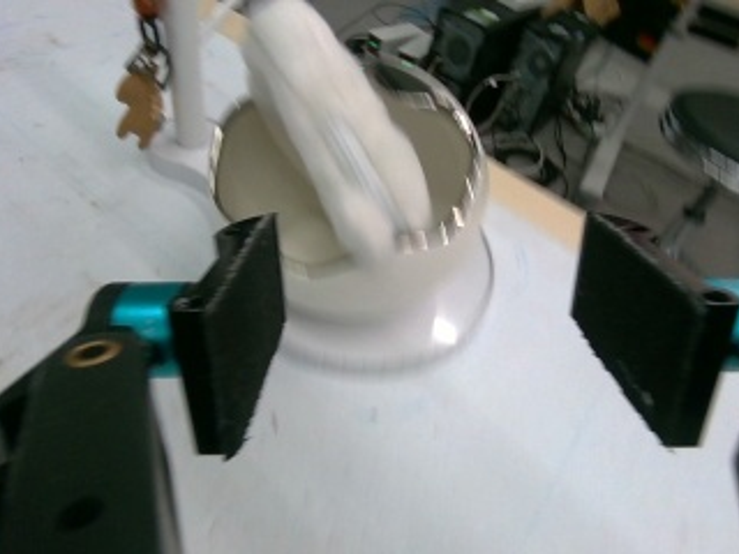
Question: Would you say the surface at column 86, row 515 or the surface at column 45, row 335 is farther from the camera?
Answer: surface at column 45, row 335

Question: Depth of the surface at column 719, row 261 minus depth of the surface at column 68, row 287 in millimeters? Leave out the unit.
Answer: 1111

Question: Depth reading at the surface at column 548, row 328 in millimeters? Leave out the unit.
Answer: 302

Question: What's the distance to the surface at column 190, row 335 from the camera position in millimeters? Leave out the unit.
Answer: 78

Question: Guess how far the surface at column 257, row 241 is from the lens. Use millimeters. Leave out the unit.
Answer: 98

